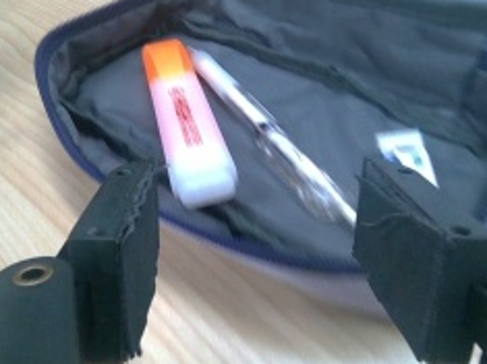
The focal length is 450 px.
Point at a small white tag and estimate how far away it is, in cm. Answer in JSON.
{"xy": [405, 147], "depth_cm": 17.6}
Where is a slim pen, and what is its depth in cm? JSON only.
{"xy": [270, 141], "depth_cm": 19.7}
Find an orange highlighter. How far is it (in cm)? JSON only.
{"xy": [187, 127], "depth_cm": 18.9}
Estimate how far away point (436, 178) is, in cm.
17.6
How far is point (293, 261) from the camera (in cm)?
12.9
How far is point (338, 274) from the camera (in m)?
0.118
